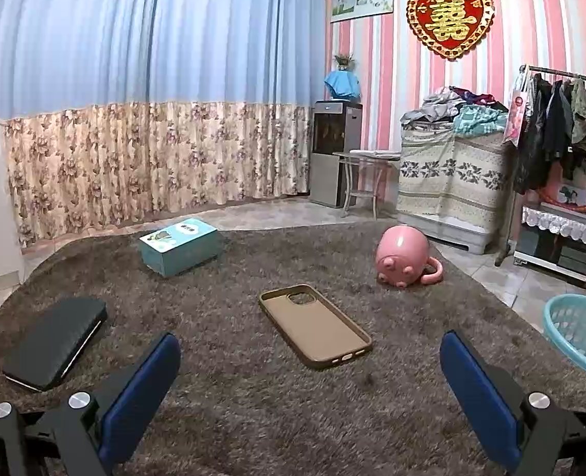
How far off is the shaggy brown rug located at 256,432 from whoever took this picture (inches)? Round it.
~8 in.
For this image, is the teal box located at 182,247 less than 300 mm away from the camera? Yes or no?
No.
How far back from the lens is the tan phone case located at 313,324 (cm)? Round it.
~34 cm.
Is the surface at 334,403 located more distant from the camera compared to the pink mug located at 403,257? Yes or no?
No.
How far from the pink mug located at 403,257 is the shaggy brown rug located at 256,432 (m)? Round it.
~0.30 m.
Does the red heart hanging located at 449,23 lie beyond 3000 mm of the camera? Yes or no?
No.
